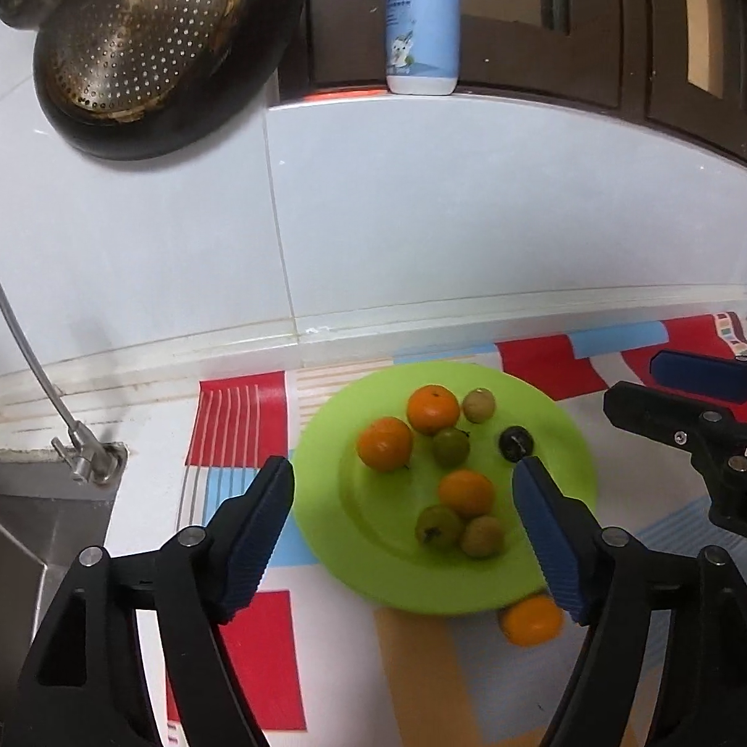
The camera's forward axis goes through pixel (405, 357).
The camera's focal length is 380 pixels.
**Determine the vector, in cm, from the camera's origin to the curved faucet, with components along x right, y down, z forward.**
[-28.5, 9.1, 25.5]

